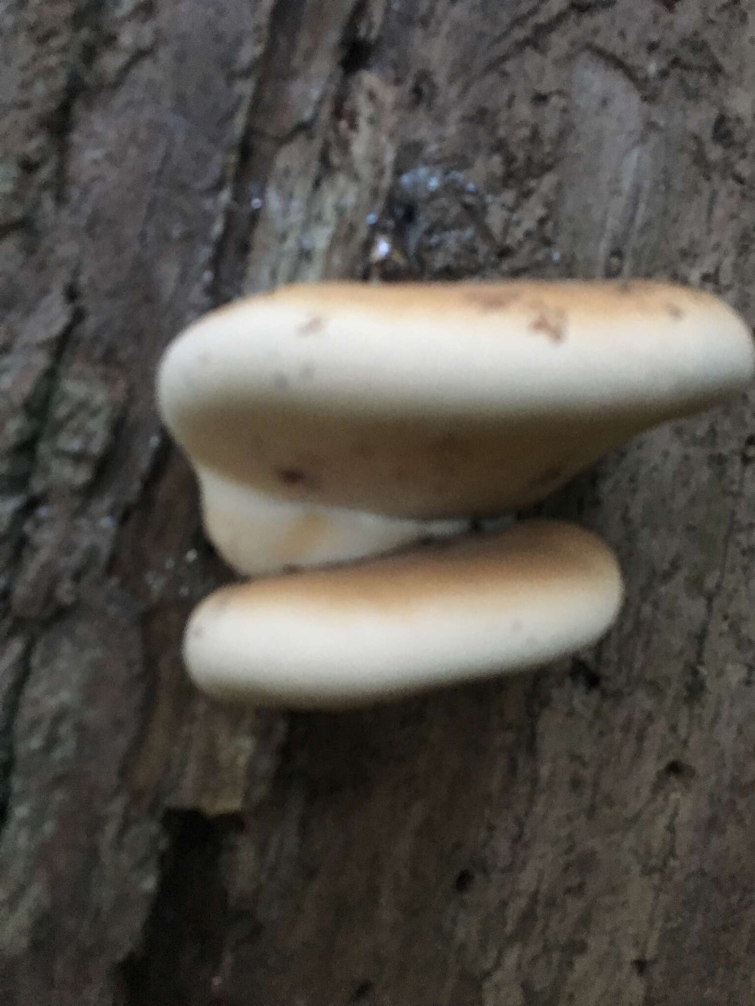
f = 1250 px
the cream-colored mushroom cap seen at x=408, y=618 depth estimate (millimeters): 190
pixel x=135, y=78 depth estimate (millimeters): 232
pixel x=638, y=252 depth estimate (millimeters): 249
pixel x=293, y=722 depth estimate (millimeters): 241
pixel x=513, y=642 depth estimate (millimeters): 193
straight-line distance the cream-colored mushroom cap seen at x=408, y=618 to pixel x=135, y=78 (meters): 0.116
